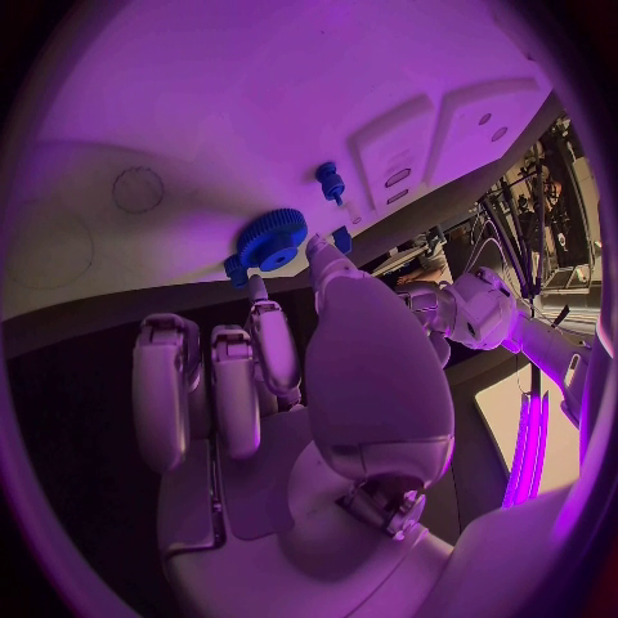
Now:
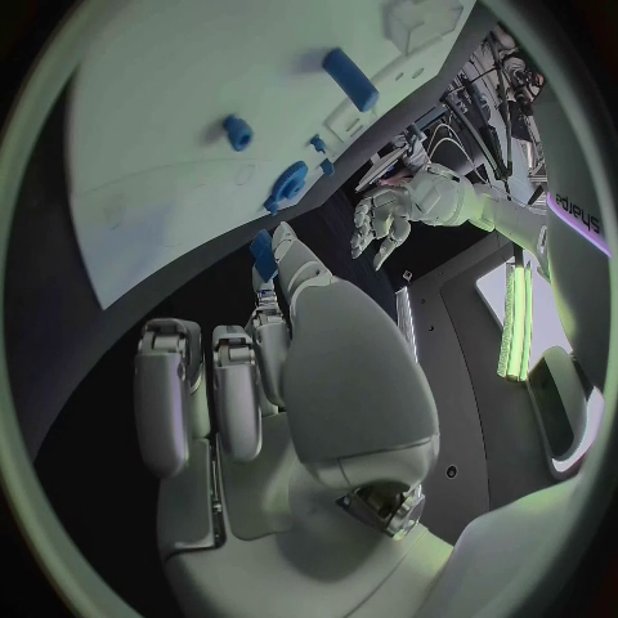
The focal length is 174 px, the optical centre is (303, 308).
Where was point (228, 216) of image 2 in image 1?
[156, 261]
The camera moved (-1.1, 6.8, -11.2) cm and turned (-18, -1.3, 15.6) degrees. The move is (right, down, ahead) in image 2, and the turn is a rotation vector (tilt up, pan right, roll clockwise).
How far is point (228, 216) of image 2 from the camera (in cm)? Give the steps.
In image 1: (156, 261)
Lens distortion: too large to triangulate
Depth by eye: about 20.1 cm
